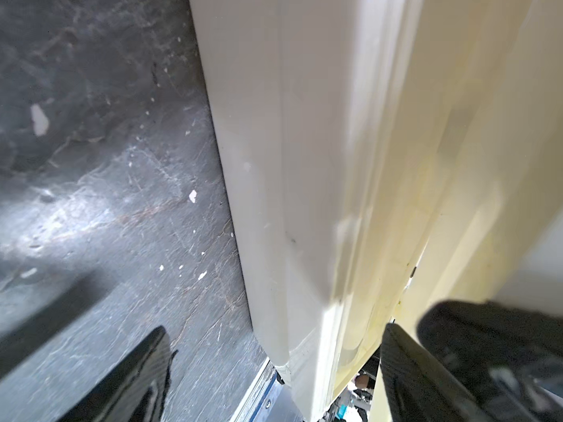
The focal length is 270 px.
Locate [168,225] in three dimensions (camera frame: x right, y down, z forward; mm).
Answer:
(-48, 5, 113)

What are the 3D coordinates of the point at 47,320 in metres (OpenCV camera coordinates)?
(-0.073, 0.032, 0.084)

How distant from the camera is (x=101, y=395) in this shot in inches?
2.60

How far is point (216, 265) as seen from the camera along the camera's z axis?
0.505 ft

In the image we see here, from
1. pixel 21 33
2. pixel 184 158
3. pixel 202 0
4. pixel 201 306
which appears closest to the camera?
pixel 21 33

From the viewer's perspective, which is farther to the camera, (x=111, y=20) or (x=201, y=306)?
(x=201, y=306)

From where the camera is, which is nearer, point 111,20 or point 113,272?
point 111,20

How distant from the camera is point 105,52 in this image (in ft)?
0.233

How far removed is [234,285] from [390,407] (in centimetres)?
11.0

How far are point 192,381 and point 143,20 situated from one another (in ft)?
0.600

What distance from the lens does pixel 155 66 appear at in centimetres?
8.5

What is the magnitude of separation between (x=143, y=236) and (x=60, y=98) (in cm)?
5.2

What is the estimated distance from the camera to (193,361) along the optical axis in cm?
16.7

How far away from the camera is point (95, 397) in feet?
0.215

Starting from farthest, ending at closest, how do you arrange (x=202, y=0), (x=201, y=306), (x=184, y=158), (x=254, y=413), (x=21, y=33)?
(x=254, y=413) > (x=201, y=306) > (x=184, y=158) > (x=202, y=0) > (x=21, y=33)

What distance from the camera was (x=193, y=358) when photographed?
0.544ft

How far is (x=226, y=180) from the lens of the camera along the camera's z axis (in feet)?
0.431

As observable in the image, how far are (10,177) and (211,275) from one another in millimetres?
102

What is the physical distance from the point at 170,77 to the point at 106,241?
0.190ft

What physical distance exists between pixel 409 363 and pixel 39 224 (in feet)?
0.363

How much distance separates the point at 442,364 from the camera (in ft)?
0.255

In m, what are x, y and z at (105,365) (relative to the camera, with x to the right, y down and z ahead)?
(-0.071, 0.057, 0.109)
